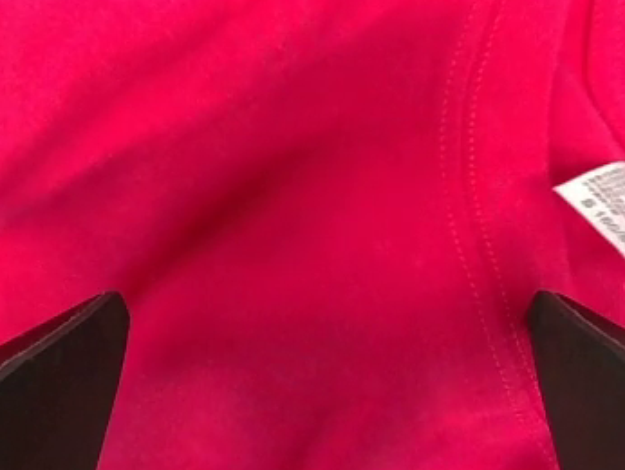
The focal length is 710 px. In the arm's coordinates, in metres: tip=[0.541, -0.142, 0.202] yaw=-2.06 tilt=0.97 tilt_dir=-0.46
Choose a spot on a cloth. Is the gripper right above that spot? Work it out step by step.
Cloth: at (239, 67)
Going straight down, the gripper lands at: (325, 314)
Gap right in the picture ≈ -0.017 m
Gap up in the picture ≈ 0.052 m
Picture right, in the arm's axes = (cos(yaw), sin(yaw)) = (cos(-2.06), sin(-2.06)) = (-0.470, -0.883)
Picture up, in the arm's axes = (-sin(yaw), cos(yaw)) = (0.883, -0.470)
Move = gap right × picture right + gap up × picture up = -0.017 × (-0.470, -0.883) + 0.052 × (0.883, -0.470) = (0.054, -0.009) m
Target = tip + move = (0.541, -0.142) + (0.054, -0.009) = (0.595, -0.151) m
Distance to move = √(0.054² + (-0.009)²) = 0.055 m
Lined up (within 0.02 m)? 0.055 ≥ 0.02, so no
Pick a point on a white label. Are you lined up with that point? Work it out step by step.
White label: at (615, 199)
Going straight down, the gripper lands at: (325, 314)
Gap right in the picture ≈ 0.063 m
Gap up in the picture ≈ 0.024 m
Picture right, in the arm's axes = (cos(yaw), sin(yaw)) = (cos(-2.06), sin(-2.06)) = (-0.470, -0.883)
Picture up, in the arm's axes = (-sin(yaw), cos(yaw)) = (0.883, -0.470)
Move = gap right × picture right + gap up × picture up = 0.063 × (-0.470, -0.883) + 0.024 × (0.883, -0.470) = (-0.008, -0.067) m
Target = tip + move = (0.541, -0.142) + (-0.008, -0.067) = (0.533, -0.209) m
Distance to move = √((-0.008)² + (-0.067)²) = 0.067 m
Lined up (within 0.02 m)? 0.067 ≥ 0.02, so no
